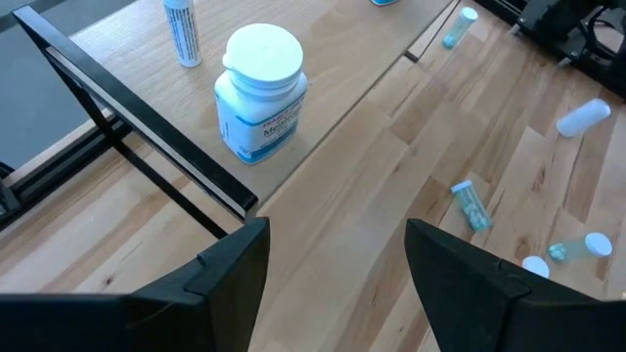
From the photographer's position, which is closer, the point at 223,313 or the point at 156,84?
the point at 223,313

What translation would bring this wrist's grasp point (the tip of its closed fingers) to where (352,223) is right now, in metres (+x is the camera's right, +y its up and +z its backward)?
(0.035, -0.035, -0.272)

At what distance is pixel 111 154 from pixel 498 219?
1.610 ft

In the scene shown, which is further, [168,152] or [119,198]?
[119,198]

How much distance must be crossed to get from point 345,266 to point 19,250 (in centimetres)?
33.0

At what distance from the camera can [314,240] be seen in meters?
0.366

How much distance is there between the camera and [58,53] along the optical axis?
202 mm

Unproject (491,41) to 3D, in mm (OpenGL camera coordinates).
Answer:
(319, 249, -568)

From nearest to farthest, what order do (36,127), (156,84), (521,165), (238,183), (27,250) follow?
(238,183) → (156,84) → (27,250) → (521,165) → (36,127)

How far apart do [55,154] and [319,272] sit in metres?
0.309

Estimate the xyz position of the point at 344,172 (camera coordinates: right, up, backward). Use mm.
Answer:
(38, 8, -406)

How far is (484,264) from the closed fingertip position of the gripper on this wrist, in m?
0.047

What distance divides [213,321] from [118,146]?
372mm

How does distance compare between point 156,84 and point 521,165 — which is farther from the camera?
point 521,165

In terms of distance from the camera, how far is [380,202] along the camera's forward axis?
1.310ft

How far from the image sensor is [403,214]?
40.0cm

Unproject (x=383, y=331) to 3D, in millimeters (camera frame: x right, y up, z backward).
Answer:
(75, -166, -342)

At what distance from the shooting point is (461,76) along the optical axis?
1.696ft

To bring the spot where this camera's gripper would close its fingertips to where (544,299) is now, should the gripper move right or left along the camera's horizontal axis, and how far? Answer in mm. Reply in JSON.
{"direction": "right", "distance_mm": 31}

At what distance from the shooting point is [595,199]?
0.470 metres

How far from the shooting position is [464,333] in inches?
2.89

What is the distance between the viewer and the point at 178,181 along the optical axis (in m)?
0.360

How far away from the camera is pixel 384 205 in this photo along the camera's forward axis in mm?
400

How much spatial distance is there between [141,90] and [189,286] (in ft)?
0.718

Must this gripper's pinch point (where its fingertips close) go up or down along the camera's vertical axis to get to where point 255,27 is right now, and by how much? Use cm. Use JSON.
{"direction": "up", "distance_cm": 9.9}

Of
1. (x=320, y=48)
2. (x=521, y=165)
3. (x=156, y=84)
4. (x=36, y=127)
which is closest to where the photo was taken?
(x=156, y=84)

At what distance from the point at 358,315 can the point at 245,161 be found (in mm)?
223
